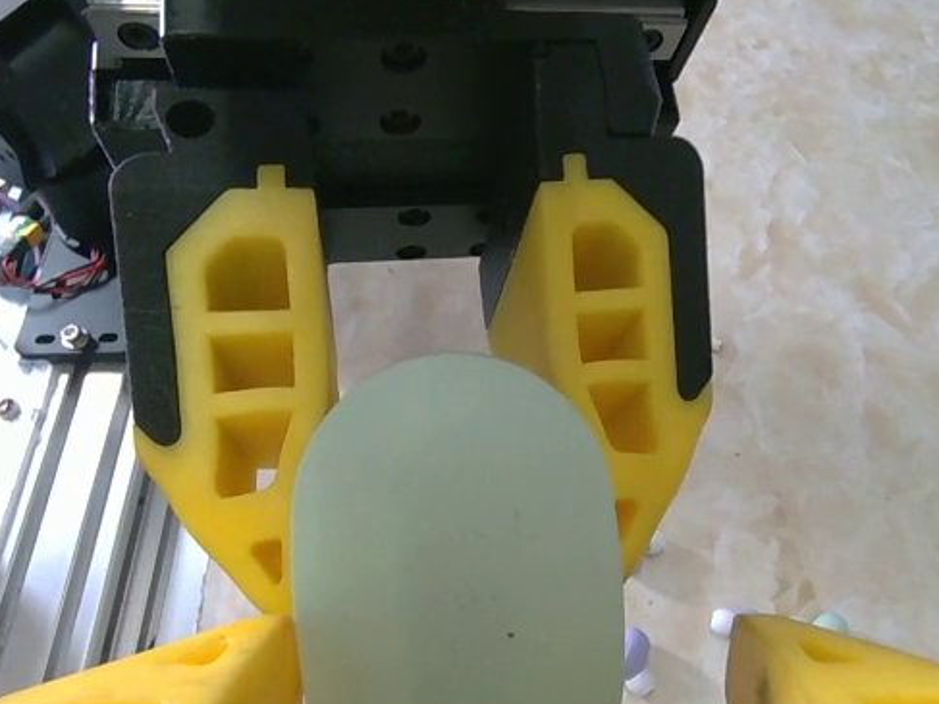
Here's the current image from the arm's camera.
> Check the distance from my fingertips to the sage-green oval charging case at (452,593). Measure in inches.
Around 0.6 in, I'd say.
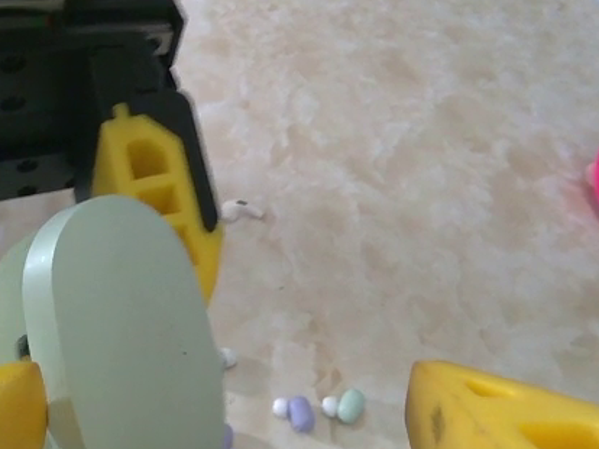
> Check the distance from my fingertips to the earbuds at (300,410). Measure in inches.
Around 11.2 in, I'd say.
